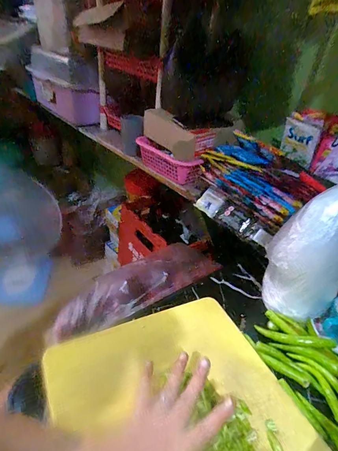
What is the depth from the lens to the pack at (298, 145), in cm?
67.9
